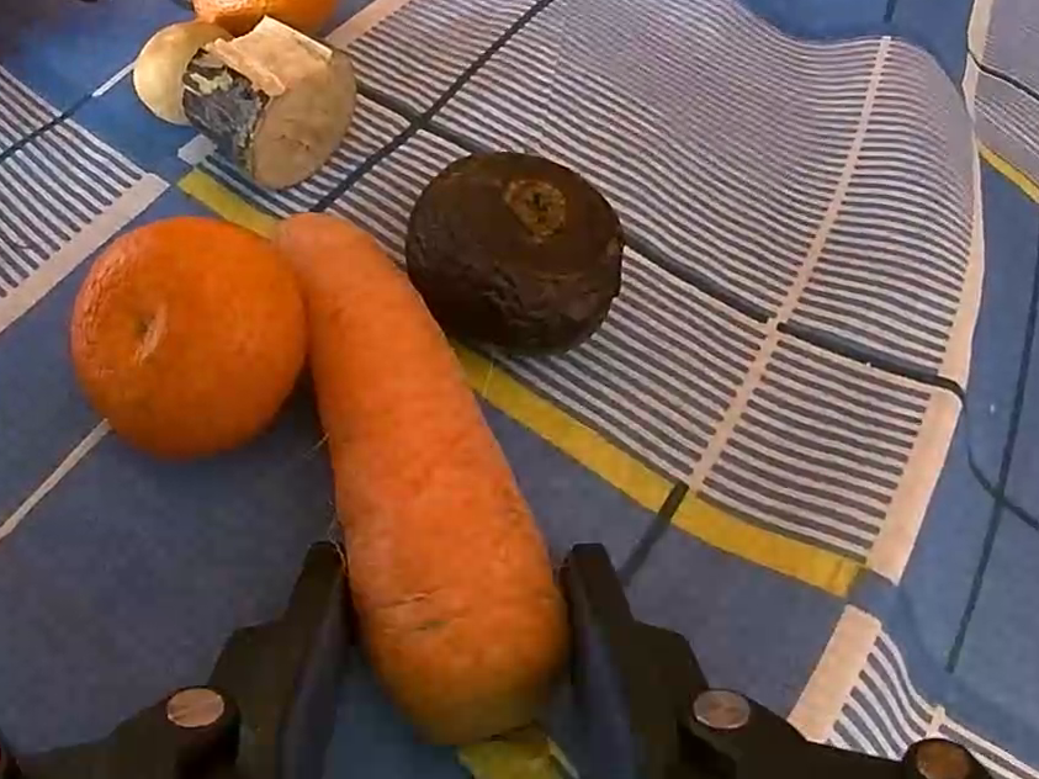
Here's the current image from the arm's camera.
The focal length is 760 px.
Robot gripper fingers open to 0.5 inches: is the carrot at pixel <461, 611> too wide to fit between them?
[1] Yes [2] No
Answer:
1
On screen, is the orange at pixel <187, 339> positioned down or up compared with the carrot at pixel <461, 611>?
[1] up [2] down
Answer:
1
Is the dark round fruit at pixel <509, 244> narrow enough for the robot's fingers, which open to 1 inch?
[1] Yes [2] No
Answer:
2
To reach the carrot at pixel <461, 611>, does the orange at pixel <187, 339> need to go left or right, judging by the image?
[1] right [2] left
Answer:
1
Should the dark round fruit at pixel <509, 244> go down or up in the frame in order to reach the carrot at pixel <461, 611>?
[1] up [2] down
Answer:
2
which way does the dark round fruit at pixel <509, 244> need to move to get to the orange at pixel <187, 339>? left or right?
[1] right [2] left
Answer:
2
